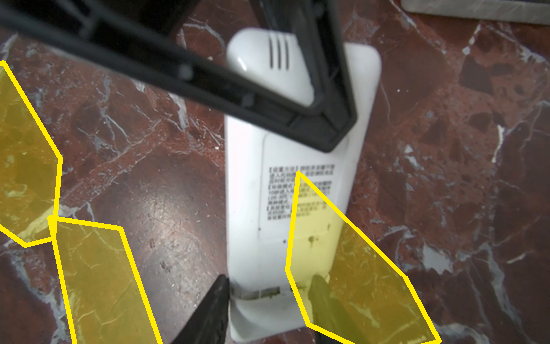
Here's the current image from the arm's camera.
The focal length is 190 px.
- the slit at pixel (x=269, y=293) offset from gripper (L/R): 2mm right
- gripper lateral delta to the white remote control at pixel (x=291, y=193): 10mm right
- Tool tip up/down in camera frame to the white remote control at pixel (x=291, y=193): Up
